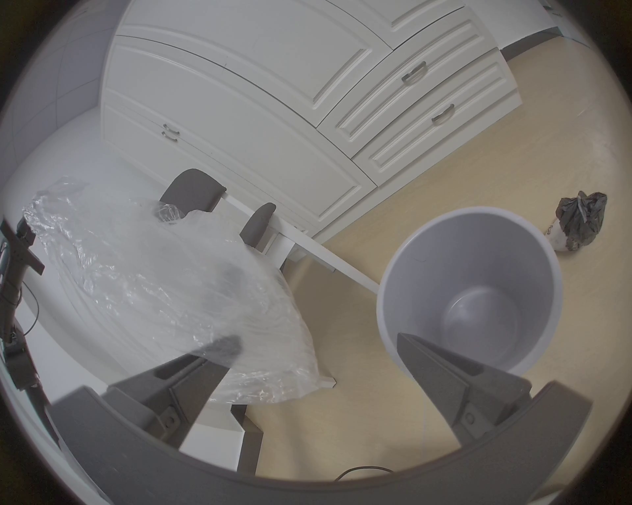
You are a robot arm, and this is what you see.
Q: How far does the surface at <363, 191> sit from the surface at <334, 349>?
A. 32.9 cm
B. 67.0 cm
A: B.
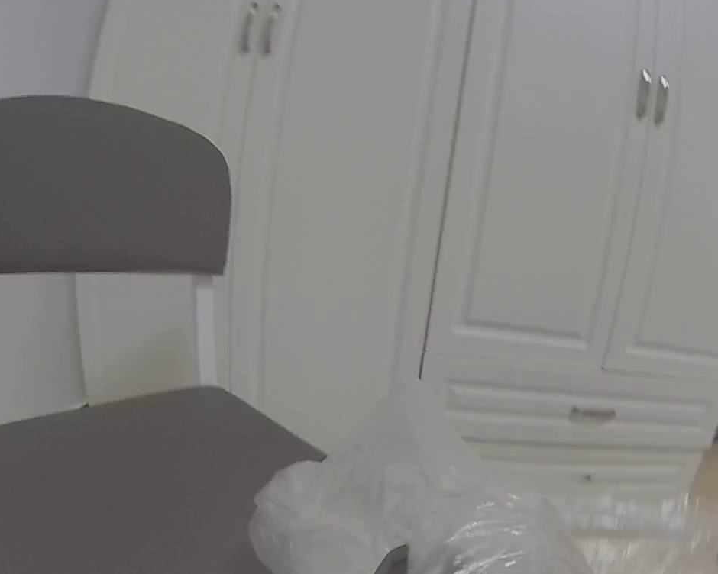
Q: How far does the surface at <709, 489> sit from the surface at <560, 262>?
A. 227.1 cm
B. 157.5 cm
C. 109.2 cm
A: C.
